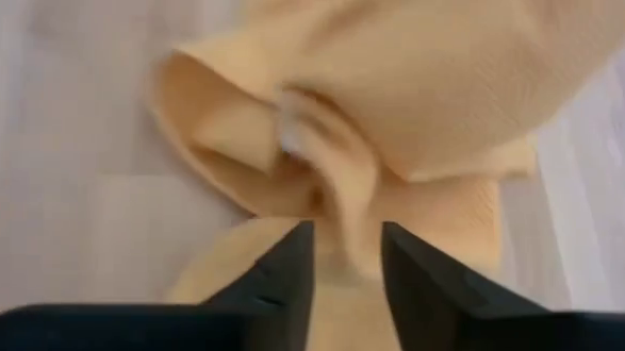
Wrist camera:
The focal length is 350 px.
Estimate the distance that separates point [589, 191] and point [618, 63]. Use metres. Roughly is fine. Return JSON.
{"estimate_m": 0.18}
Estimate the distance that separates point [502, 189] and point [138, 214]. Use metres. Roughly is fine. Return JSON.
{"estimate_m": 0.26}
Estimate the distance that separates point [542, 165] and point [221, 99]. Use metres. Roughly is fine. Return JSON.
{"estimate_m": 0.27}
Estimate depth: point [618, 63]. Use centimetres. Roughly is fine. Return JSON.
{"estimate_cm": 37}
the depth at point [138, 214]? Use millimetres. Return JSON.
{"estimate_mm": 190}
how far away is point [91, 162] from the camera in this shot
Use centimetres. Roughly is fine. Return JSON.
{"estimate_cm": 19}
